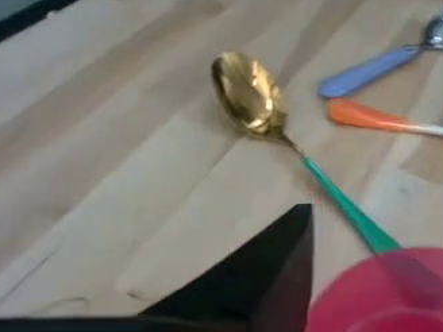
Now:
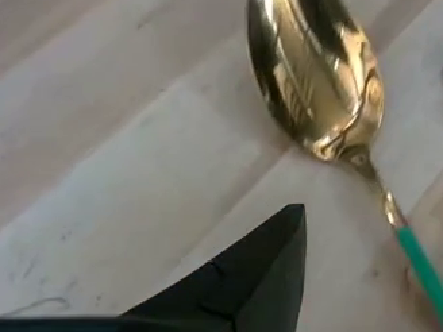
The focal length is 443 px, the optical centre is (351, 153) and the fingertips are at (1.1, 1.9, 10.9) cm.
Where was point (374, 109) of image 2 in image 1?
[282, 107]
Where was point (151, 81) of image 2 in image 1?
[161, 117]
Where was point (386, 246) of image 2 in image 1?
[300, 171]
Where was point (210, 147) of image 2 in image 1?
[199, 141]
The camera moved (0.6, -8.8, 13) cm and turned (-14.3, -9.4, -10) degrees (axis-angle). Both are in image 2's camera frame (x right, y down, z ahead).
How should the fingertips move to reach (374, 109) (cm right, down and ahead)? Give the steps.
Same point in image 1: (282, 107)
Lens distortion: small
Without the rotation = (282, 107) rotated by (14.3, 9.4, 10) degrees = (373, -14)
Parallax in y = -14 - 109 = -123 px
Pixels from centre = -14 - 153 = -167 px
Depth = (focal length * move down - pixels from centre * move ahead) / parallax = (443 * (-8.8) - (-167) * 13) / (-123) = (-3898.4 - (-2171)) / (-123) = -1727.4 / (-123) = 14.0 cm
Right of the camera = (x - centre x) * depth / focal length = (374 - 351) * 14.0 / 443 = 0.7 cm
Down from the camera = (y - centre y) * depth / focal length = (109 - 153) * 14.0 / 443 = -1.4 cm
From the fingertips = (right, down, depth) - fingertips = (0.7, -1.4, 14.0) - (1.1, 1.9, 10.9) = (-0.4, -3.3, 3.1) cm
If I closed now, would that point be between the fingertips? no
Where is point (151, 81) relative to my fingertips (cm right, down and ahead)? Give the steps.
Same point in image 1: (161, 117)
Lens distortion: small
Without the rotation = (161, 117) rotated by (14.3, 9.4, 10) degrees = (252, -21)
Parallax in y = -21 - 81 = -102 px
Pixels from centre = -21 - 153 = -174 px
Depth = (focal length * move down - pixels from centre * move ahead) / parallax = (443 * (-8.8) - (-174) * 13) / (-102) = (-3898.4 - (-2262)) / (-102) = -1636.4 / (-102) = 16.0 cm
Right of the camera = (x - centre x) * depth / focal length = (151 - 351) * 16.0 / 443 = -7.2 cm
Down from the camera = (y - centre y) * depth / focal length = (81 - 153) * 16.0 / 443 = -2.6 cm
From the fingertips = (right, down, depth) - fingertips = (-7.2, -2.6, 16.0) - (1.1, 1.9, 10.9) = (-8.3, -4.5, 5.1) cm
If I closed now, would that point be between the fingertips? no
